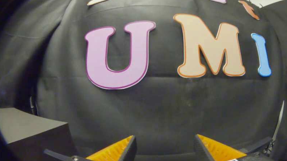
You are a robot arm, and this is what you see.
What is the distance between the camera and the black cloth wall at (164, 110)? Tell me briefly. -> Somewhere near 16.1 centimetres.
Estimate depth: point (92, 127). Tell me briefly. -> Roughly 17.1 centimetres from the viewpoint.
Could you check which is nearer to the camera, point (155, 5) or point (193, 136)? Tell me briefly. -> Closer: point (193, 136)
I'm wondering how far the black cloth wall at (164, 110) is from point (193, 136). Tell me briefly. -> 6.9 centimetres
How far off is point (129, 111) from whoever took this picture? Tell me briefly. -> Maybe 16.6 centimetres.
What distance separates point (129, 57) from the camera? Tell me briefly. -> It's roughly 17.2 centimetres from the lens.
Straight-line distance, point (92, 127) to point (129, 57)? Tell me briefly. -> Around 14.1 centimetres.
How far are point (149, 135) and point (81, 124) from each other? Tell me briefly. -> My estimate is 12.0 centimetres.
